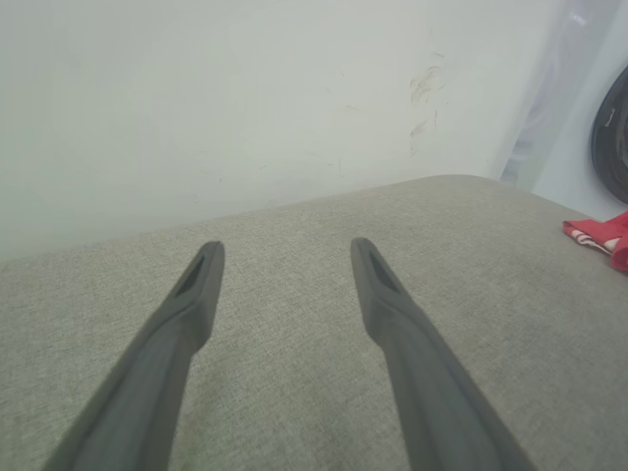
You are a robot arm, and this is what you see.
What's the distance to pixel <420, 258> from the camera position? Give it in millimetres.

Approx. 266 mm.

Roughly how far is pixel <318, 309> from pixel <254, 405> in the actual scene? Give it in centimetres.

Approx. 7 cm.

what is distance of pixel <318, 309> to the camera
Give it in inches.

Approx. 8 in.

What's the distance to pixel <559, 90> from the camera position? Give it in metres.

Approx. 0.83 m.

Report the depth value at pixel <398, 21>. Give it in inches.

Approx. 20 in.

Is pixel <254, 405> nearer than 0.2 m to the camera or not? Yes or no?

Yes.

